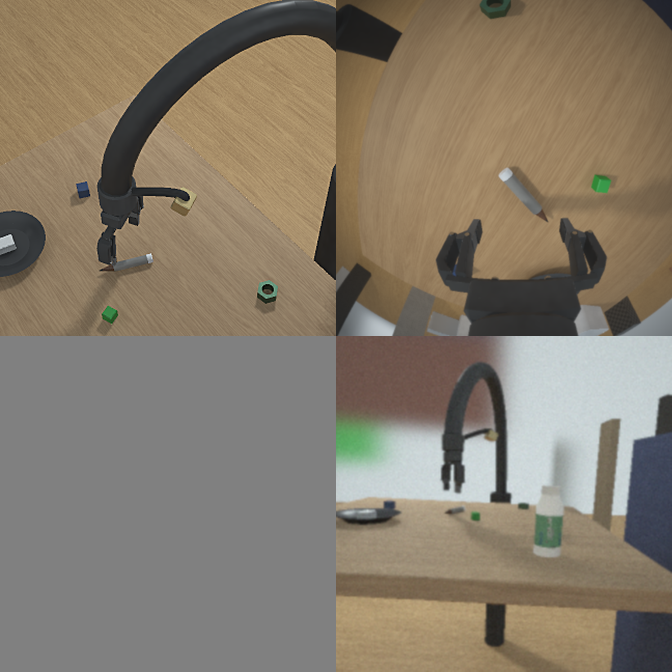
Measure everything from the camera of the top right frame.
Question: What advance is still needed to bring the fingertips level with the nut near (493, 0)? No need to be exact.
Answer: 5 cm

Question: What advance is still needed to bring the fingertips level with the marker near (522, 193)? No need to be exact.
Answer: 4 cm

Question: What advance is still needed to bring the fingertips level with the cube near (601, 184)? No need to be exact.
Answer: 4 cm

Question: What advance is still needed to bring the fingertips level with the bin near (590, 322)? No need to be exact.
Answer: 1 cm

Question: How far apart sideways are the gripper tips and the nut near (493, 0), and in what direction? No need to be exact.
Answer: left: 3 cm

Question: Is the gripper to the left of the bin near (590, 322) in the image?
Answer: yes

